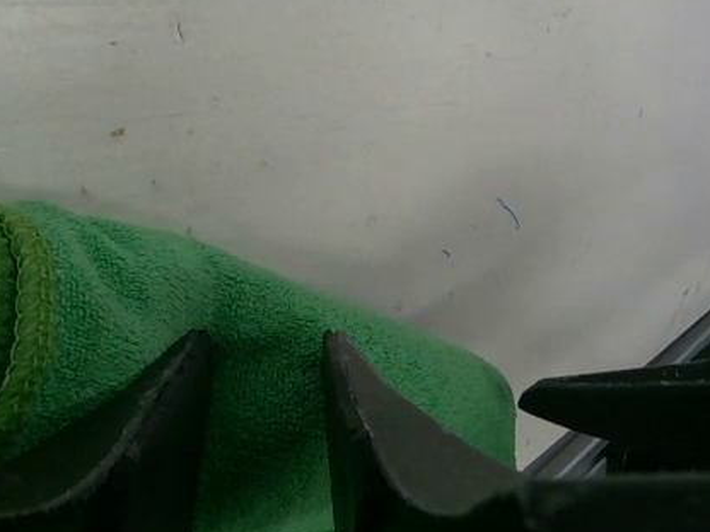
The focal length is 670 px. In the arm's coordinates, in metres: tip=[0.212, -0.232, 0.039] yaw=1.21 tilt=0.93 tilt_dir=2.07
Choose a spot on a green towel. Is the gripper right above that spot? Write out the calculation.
Green towel: pixel (16, 312)
Spot straight below the gripper: (263, 340)
Offset right in the picture: about -0.052 m
Offset up in the picture: about 0.017 m
Picture right, in the arm's axes = (cos(yaw), sin(yaw)) = (cos(1.21), sin(1.21)) = (0.353, 0.936)
Picture up, in the arm's axes = (-sin(yaw), cos(yaw)) = (-0.936, 0.353)
Move = offset right * picture right + offset up * picture up = -0.052 * (0.353, 0.936) + 0.017 * (-0.936, 0.353) = (-0.034, -0.043) m
Target = tip + move = (0.212, -0.232) + (-0.034, -0.043) = (0.178, -0.275) m
Length of the move = sqrt((-0.034)^2 + (-0.043)^2) = 0.055 m
Lined up (within 0.02 m)? 0.055 >= 0.02, so no
